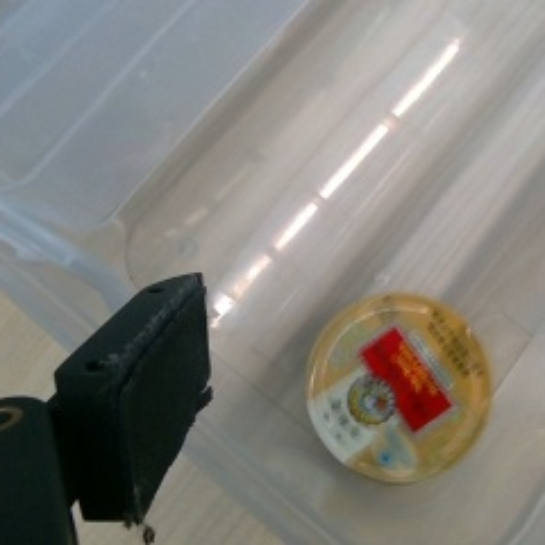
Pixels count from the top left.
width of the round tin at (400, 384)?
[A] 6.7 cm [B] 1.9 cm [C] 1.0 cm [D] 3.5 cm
A
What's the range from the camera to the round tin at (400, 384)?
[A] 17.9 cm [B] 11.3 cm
A
